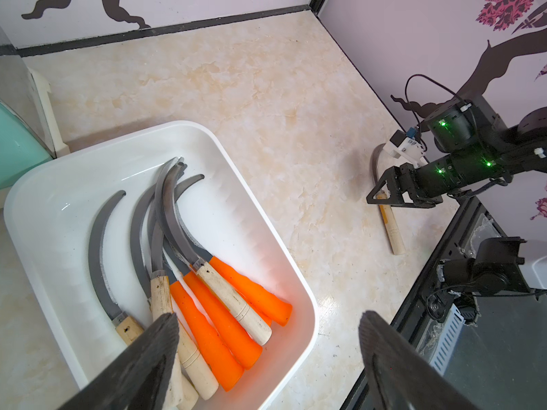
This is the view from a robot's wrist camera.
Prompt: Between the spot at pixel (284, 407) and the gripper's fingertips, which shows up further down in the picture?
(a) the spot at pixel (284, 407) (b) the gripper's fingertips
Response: (a)

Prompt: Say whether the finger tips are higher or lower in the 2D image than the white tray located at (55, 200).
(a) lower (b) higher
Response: (a)

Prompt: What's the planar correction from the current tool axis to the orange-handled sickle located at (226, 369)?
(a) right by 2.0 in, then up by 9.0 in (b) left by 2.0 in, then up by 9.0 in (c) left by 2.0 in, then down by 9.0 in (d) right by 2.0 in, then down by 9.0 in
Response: (c)

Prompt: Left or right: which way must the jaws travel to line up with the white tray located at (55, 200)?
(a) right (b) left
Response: (b)

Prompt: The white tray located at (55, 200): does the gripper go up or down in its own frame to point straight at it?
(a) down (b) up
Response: (a)

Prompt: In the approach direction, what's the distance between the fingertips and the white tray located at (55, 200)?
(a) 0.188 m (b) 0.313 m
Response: (a)

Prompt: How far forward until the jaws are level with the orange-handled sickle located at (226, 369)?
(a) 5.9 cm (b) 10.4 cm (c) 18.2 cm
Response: (b)

